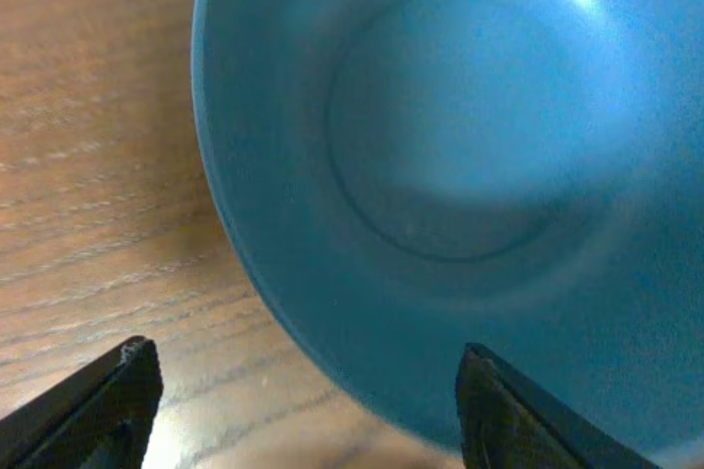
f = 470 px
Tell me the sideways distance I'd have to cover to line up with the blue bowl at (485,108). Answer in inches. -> right 2.5 inches
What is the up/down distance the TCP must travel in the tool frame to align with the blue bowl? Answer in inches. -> up 1.4 inches
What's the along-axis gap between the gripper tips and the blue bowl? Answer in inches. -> 3.7 inches
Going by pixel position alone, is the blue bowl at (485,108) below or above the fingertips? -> above
